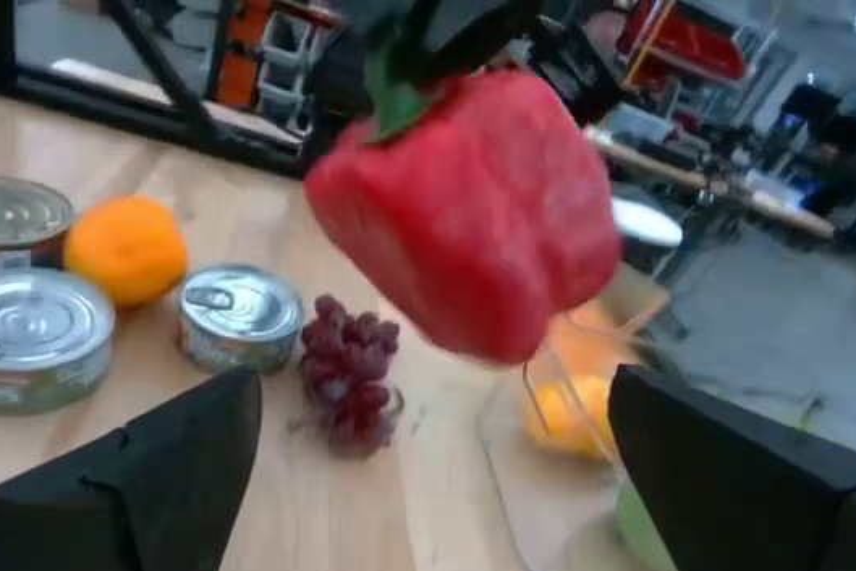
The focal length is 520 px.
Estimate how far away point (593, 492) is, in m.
0.368
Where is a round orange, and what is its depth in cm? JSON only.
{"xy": [127, 248], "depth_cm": 32.8}
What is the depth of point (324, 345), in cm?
33.9
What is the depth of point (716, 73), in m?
3.621
